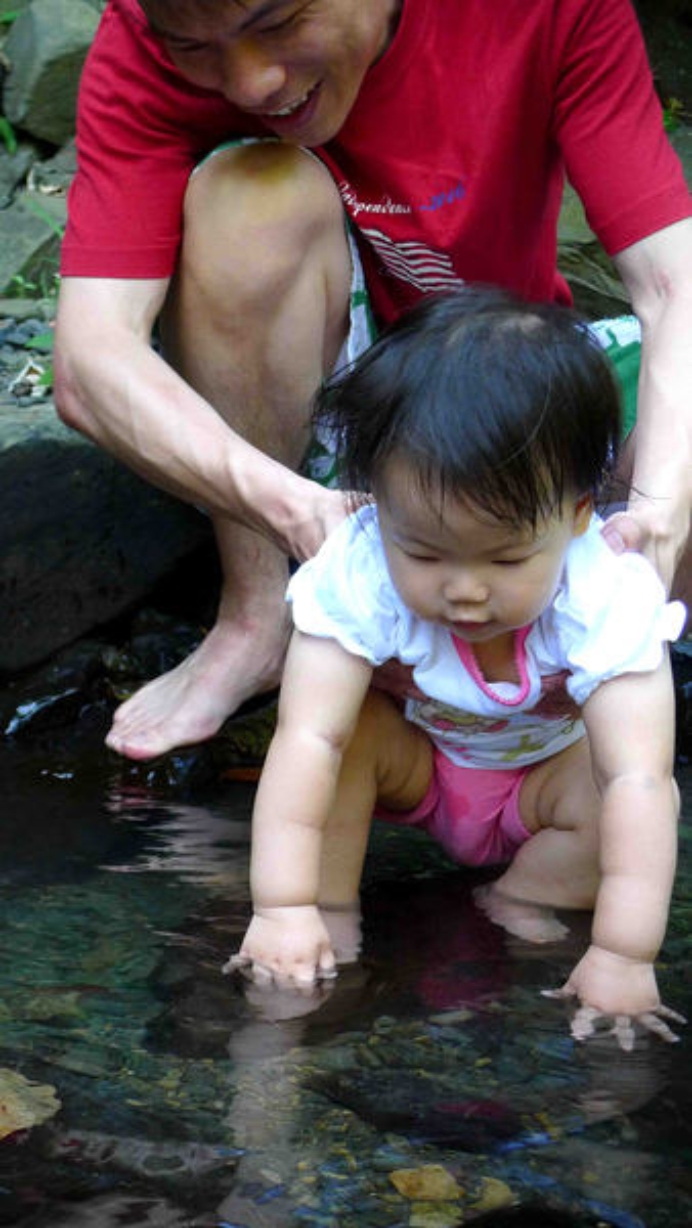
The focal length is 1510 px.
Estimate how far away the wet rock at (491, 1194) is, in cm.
147.2
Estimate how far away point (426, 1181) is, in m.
1.490
